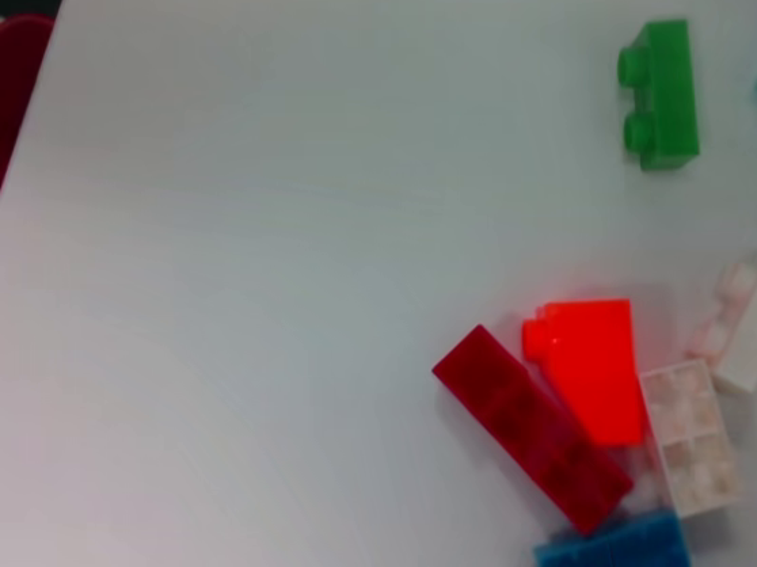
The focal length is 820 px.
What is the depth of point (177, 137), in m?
0.194
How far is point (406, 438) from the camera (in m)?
0.187
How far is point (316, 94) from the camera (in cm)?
19.7
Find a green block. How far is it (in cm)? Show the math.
Position in the image: (655, 68)
Edges: (650, 23), (664, 168)
Apparent size = sqrt((664 - 650)**2 + (168 - 23)**2) = 146 px
True size ~ 3.3 cm
Depth = focal length * true size / apparent size = 820 * 3.3 / 146 = 18.5 cm
